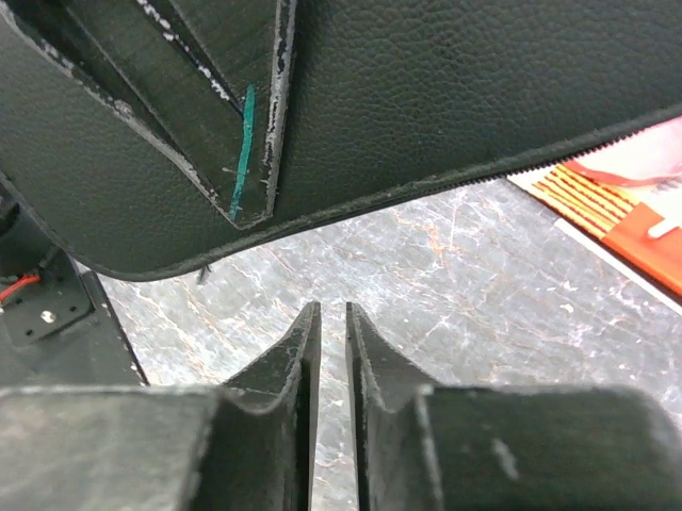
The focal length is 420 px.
[INFO] measured depth of the spot at <648, 21> (centimetres): 8.7
[INFO] the spot at <633, 70> z-depth (centimetres): 8.9
[INFO] real distance the spot at <212, 131> to the spot at <455, 134> (centimetres): 6.4
